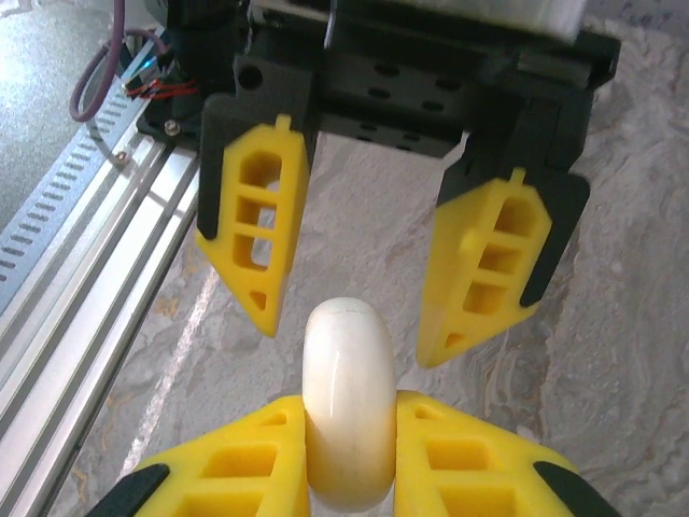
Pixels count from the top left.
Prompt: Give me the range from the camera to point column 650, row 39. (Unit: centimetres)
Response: 51.5

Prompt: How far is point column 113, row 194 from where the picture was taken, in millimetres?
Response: 356

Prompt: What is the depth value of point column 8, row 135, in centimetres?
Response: 37.4

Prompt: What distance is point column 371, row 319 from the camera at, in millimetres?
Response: 94

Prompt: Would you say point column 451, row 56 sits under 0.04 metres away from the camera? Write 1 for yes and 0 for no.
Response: 0

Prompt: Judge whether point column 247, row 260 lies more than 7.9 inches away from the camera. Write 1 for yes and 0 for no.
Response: 0

